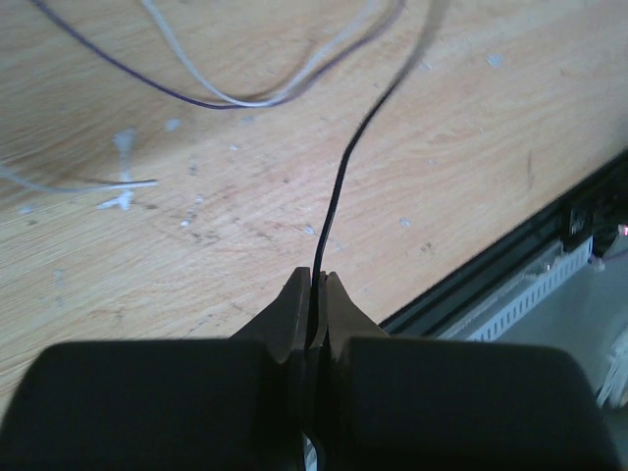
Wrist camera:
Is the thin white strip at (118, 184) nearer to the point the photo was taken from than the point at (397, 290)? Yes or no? yes
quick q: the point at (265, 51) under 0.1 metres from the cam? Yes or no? no
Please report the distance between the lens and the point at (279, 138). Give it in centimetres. It's about 22.2 centimetres away.
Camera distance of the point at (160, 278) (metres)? Maybe 0.213 metres.
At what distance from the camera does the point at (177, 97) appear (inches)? Approximately 7.1 inches.
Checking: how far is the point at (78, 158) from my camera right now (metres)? About 0.174 metres.
